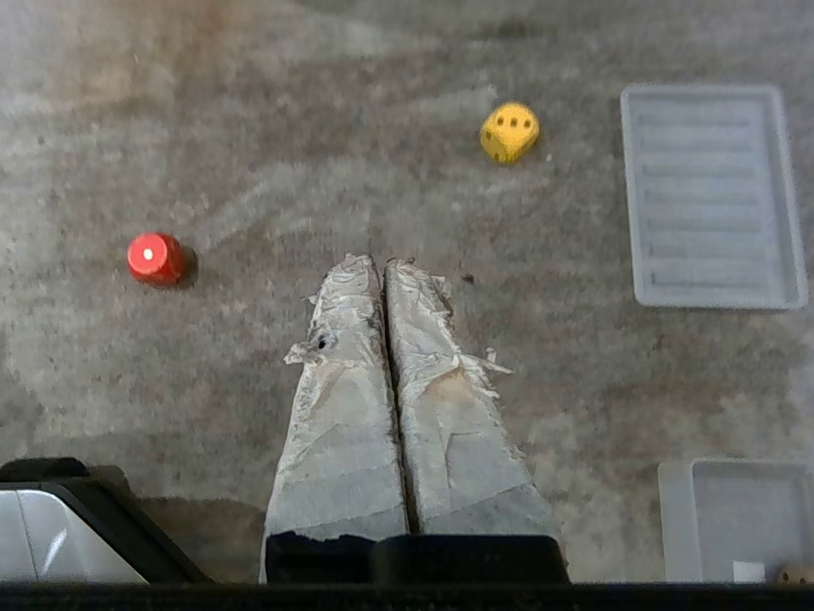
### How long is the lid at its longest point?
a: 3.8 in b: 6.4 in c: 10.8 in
c

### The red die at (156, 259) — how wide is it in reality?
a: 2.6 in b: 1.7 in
a

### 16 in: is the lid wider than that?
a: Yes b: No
b

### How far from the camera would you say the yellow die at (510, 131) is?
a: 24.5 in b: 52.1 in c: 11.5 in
a

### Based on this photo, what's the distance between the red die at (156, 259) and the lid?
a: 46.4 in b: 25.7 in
b

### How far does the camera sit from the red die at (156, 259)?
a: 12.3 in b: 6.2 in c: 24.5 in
c

